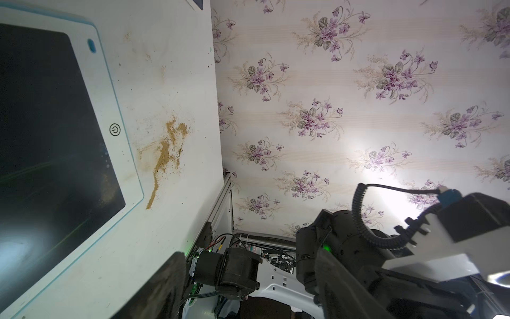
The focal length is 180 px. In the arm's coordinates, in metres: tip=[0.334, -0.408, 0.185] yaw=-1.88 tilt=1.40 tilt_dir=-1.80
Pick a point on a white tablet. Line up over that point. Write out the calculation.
White tablet: pixel (71, 187)
Going straight down, the gripper lands at: (2, 218)
Error right in the picture ≈ 0.043 m
Error up in the picture ≈ -0.003 m
Picture right, in the arm's axes = (cos(yaw), sin(yaw)) = (cos(-1.88), sin(-1.88)) = (-0.304, -0.953)
Picture up, in the arm's axes = (-sin(yaw), cos(yaw)) = (0.953, -0.304)
Move = error right × picture right + error up × picture up = 0.043 × (-0.304, -0.953) + (-0.003) × (0.953, -0.304) = (-0.016, -0.040) m
Goal = tip + move = (0.334, -0.408) + (-0.016, -0.040) = (0.318, -0.448) m
Length of the move = √((-0.016)² + (-0.040)²) = 0.043 m
Already lined up (within 0.02 m)? 0.043 ≥ 0.02, so no
